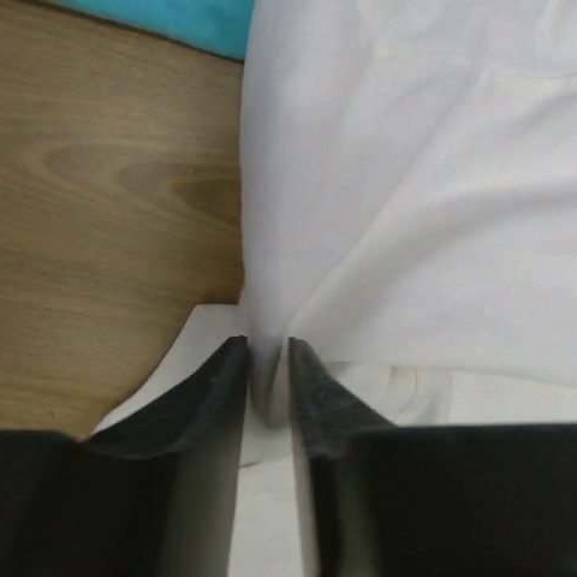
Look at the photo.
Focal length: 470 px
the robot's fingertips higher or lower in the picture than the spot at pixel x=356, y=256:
lower
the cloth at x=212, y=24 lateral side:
left
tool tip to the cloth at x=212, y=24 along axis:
9.4cm
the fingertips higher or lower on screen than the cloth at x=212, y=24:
lower
